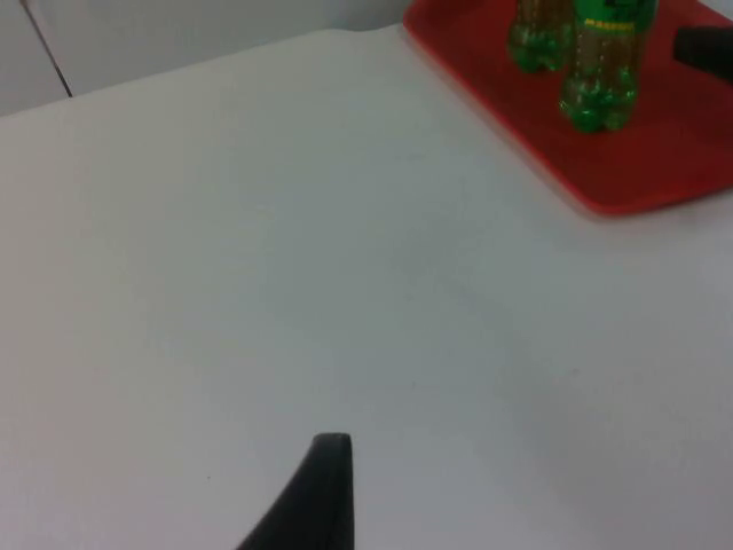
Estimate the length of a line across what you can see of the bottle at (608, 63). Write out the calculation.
Actual span ≈ 5.2 cm
Edges: (571, 58), (637, 68)
Apparent span = √((637 - 571)² + (68 - 58)²) = 67 px
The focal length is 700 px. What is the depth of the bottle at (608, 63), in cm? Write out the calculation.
Depth = focal length × actual span / apparent span = 700 × 5.2 / 67 = 54.3 cm
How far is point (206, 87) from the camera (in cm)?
69.4
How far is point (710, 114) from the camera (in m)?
0.59
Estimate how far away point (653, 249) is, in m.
0.51
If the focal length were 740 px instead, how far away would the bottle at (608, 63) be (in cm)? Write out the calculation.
Depth = focal length × actual span / apparent span = 740 × 5.2 / 67 = 57.4 cm
